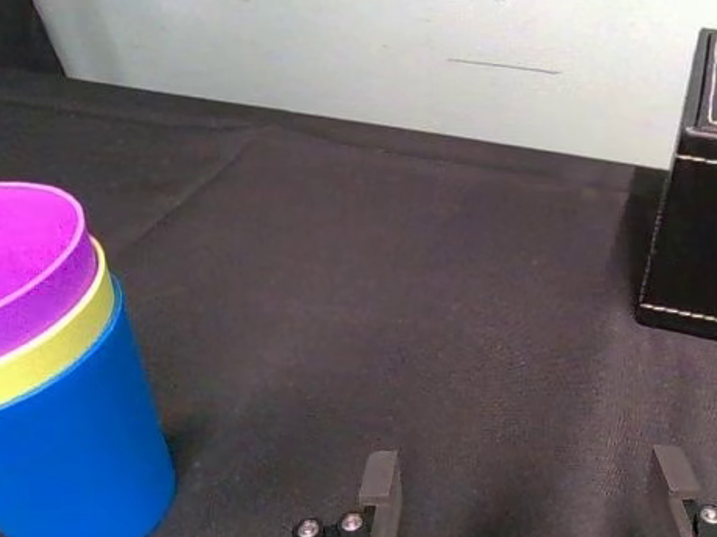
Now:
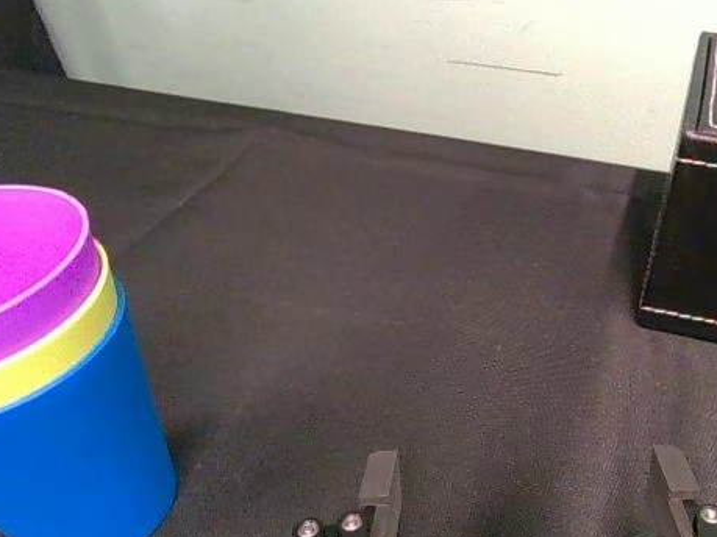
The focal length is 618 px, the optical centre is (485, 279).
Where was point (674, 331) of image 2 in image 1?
[674, 329]
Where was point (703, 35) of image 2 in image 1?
[703, 31]
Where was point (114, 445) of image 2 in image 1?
[112, 444]
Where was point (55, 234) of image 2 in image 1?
[52, 231]
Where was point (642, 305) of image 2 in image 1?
[642, 302]
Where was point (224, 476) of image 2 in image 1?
[222, 475]
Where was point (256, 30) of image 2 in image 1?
[256, 29]
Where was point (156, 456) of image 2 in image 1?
[155, 455]
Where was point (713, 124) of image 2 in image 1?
[712, 120]
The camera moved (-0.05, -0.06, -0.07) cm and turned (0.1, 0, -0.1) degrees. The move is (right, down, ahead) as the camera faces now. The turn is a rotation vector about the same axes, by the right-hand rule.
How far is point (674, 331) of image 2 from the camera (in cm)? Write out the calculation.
In image 1: (674, 329)
Lens distortion: small
Corrected for the turn = (674, 329) rotated by (-0.1, 0, 0.1) degrees = (674, 330)
Disparity in y = 330 - 331 = -1 px, too small to triangulate
Depth by eye ≈ 27.5 cm
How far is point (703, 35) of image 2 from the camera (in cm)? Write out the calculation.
In image 1: (703, 31)
Lens distortion: small
Corrected for the turn = (703, 31) rotated by (-0.1, 0, 0.1) degrees = (703, 33)
Disparity in y = 33 - 35 = -2 px, too small to triangulate
Depth by eye ≈ 31.0 cm
